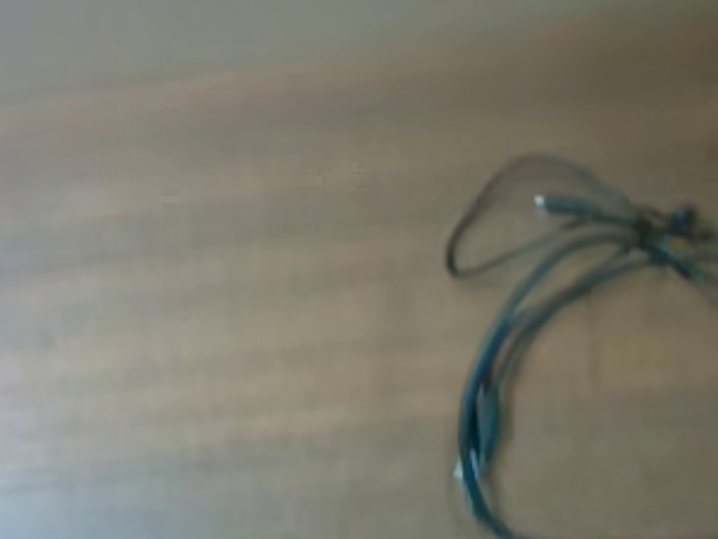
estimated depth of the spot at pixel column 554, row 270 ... 43 cm
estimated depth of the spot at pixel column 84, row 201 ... 59 cm
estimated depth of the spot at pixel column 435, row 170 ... 53 cm
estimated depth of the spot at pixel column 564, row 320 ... 40 cm
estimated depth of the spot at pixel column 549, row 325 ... 40 cm
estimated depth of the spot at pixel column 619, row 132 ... 51 cm
